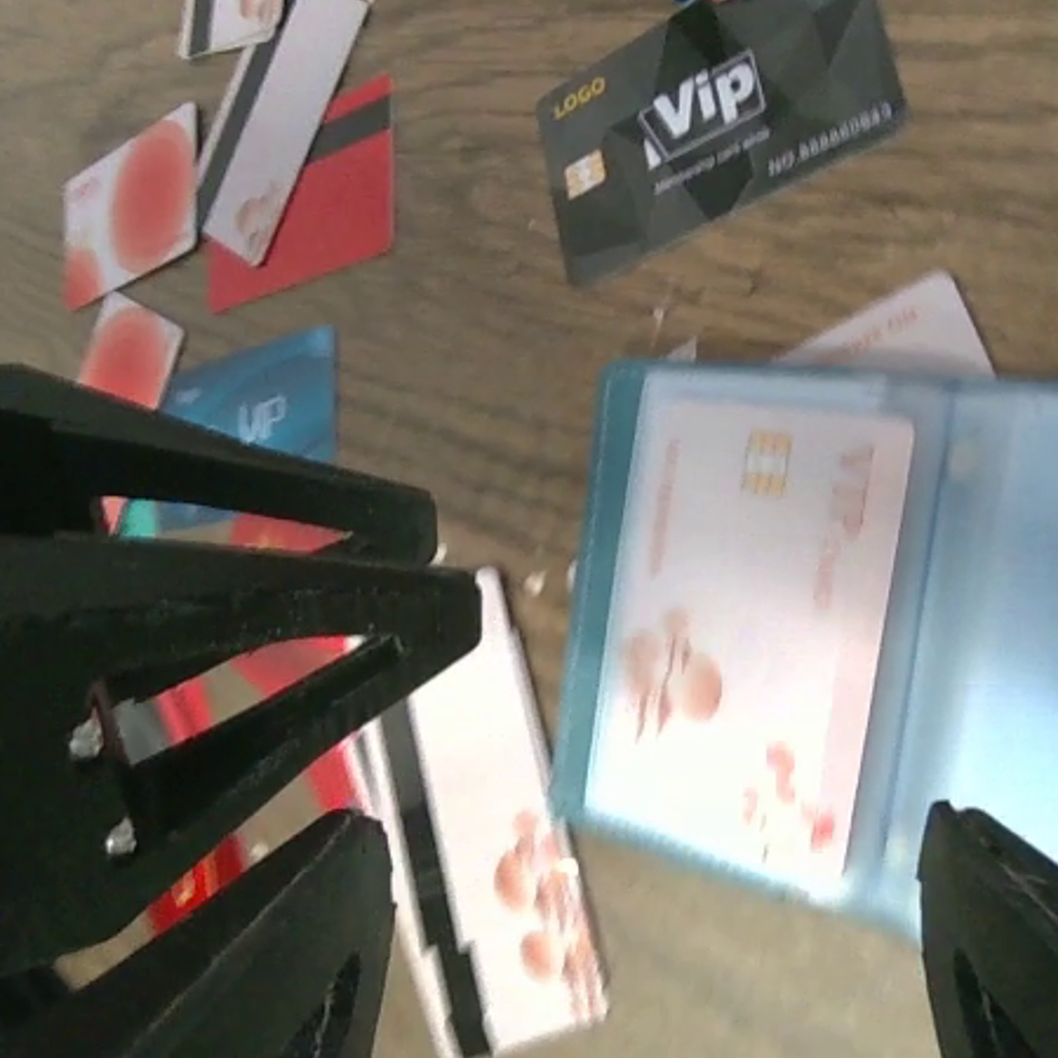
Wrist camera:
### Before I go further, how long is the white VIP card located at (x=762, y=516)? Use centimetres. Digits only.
8.8

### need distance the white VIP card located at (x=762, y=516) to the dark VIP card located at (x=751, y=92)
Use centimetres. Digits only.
9.7

